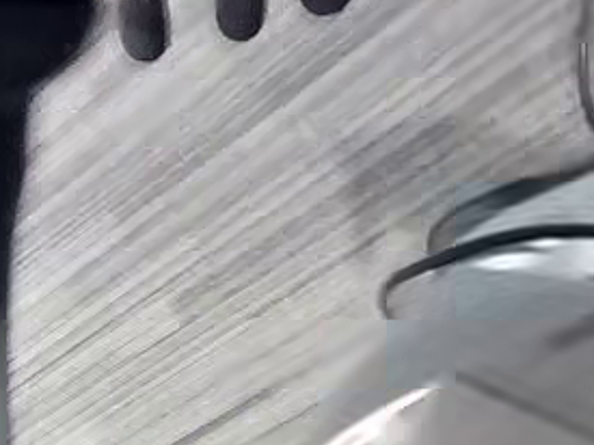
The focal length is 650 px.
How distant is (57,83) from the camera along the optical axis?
0.661 metres

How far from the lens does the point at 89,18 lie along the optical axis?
6.6 centimetres

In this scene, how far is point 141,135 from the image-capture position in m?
0.645

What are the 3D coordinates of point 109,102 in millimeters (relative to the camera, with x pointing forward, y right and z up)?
(651, -195, 126)

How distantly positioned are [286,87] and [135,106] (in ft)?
0.512

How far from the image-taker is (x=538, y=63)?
1.997 ft

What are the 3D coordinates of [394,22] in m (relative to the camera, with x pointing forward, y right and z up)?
(0.624, 0.088, 0.187)

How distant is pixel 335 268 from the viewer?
0.621 meters

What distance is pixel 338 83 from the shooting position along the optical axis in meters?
0.620

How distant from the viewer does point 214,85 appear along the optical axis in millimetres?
632

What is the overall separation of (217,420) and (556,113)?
41.4cm

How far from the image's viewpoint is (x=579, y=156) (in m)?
0.608

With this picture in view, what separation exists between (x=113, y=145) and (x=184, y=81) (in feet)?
0.330

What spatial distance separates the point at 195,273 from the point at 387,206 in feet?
0.633

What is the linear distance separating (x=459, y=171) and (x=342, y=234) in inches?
4.47

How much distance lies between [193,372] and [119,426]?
101mm

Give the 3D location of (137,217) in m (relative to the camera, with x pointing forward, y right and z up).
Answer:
(0.649, -0.163, 0.005)

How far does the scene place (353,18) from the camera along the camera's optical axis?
62.3 cm
